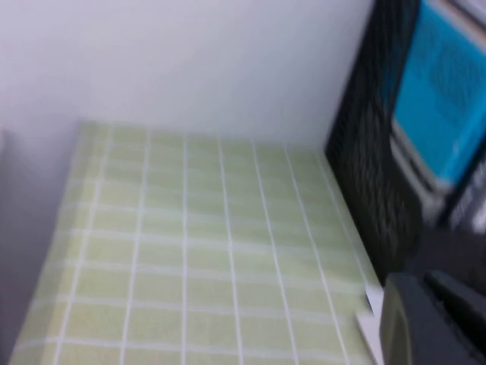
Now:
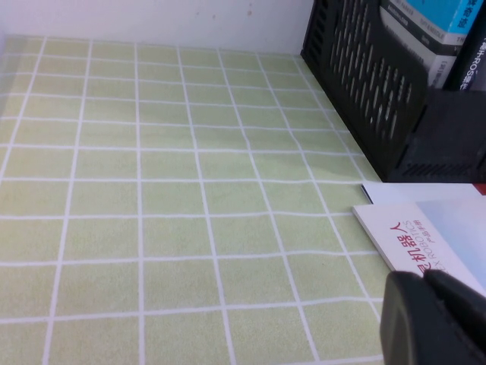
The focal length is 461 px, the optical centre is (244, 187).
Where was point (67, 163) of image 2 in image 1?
[129, 252]
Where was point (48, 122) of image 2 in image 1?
[114, 211]
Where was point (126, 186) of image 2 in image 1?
[174, 278]
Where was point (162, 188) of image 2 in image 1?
[202, 281]
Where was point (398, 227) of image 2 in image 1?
hidden
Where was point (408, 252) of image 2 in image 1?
hidden
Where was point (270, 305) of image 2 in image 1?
out of view
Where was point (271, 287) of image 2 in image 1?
out of view
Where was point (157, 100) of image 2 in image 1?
[201, 193]
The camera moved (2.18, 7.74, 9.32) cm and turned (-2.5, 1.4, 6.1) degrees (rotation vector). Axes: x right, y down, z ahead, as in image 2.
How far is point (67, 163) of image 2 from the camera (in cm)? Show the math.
Same point in image 1: (129, 252)
Lens distortion: small
With the camera's turn undone = (129, 252) rotated by (2.5, -1.4, -6.1) degrees = (124, 244)
Disparity in y = 244 - 163 = 81 px
Pixels from centre = 244 - 187 = 57 px
Depth = (focal length · move down - pixels from centre · move ahead) / disparity = (461 · 7.74 - 57 · 9.32) / 81 = (3568.14 - 531.24) / 81 = 3036.9 / 81 = 37.5 cm
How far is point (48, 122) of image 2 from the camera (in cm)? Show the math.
Same point in image 1: (114, 211)
Lens distortion: small
With the camera's turn undone = (114, 211) rotated by (2.5, -1.4, -6.1) degrees = (104, 205)
Disparity in y = 205 - 122 = 83 px
Pixels from centre = 205 - 187 = 18 px
Depth = (focal length · move down - pixels from centre · move ahead) / disparity = (461 · 7.74 - 18 · 9.32) / 83 = (3568.14 - 167.76) / 83 = 3400.38 / 83 = 41.0 cm
